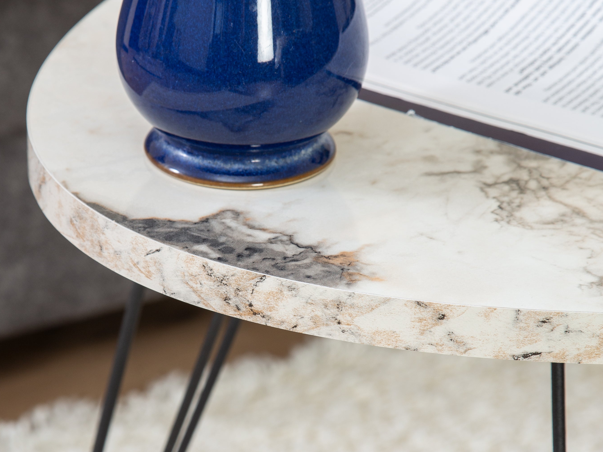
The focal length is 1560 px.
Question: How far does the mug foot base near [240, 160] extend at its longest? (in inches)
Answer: 2.5 inches.

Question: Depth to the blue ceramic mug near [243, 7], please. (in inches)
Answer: 19.9 inches.

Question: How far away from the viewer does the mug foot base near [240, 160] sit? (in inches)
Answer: 21.3 inches.

